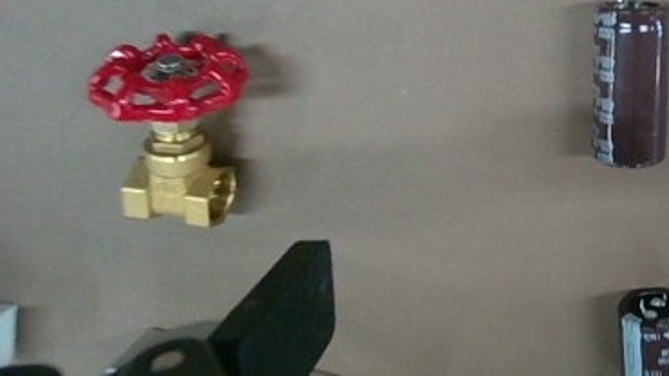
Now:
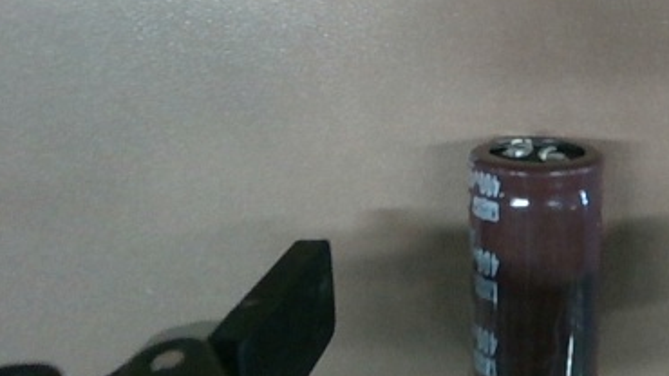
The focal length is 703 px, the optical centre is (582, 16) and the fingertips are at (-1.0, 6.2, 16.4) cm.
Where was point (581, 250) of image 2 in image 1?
[659, 56]
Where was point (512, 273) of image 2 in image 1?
[621, 67]
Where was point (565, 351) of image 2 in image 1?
[650, 113]
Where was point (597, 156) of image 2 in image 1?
[666, 6]
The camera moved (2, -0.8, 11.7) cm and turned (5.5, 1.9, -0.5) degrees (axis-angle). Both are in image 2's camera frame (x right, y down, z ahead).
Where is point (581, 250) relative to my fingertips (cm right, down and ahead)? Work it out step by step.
Match in image 1: (659, 56)
Lens distortion: small
Corrected for the turn = (659, 56) rotated by (-5.5, -1.9, 0.5) degrees = (635, 125)
Shift in y = 125 - 250 = -125 px
Pixels from centre = 125 - 16 = 109 px
Depth = (focal length * move down - pixels from centre * move ahead) / shift = (703 * (-0.8) - 109 * 11.7) / (-125) = (-562.4 - 1275.3) / (-125) = -1837.7 / (-125) = 14.7 cm
Right of the camera = (x - centre x) * depth / focal length = (581 - 582) * 14.7 / 703 = 0.0 cm
Down from the camera = (y - centre y) * depth / focal length = (250 - 16) * 14.7 / 703 = 4.9 cm
From the fingertips = (right, down, depth) - fingertips = (0.0, 4.9, 14.7) - (-1.0, 6.2, 16.4) = (1.0, -1.3, -1.7) cm
Between the fingers? maybe
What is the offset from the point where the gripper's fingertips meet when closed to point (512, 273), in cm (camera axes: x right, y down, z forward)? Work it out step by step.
Match in image 1: (621, 67)
Lens distortion: small
Corrected for the turn = (621, 67) rotated by (-5.5, -1.9, 0.5) degrees = (597, 136)
Shift in y = 136 - 273 = -137 px
Pixels from centre = 136 - 16 = 120 px
Depth = (focal length * move down - pixels from centre * move ahead) / shift = (703 * (-0.8) - 120 * 11.7) / (-137) = (-562.4 - 1404) / (-137) = -1966.4 / (-137) = 14.4 cm
Right of the camera = (x - centre x) * depth / focal length = (512 - 582) * 14.4 / 703 = -1.4 cm
Down from the camera = (y - centre y) * depth / focal length = (273 - 16) * 14.4 / 703 = 5.3 cm
From the fingertips = (right, down, depth) - fingertips = (-1.4, 5.3, 14.4) - (-1.0, 6.2, 16.4) = (-0.4, -0.9, -2.0) cm
Between the fingers? maybe
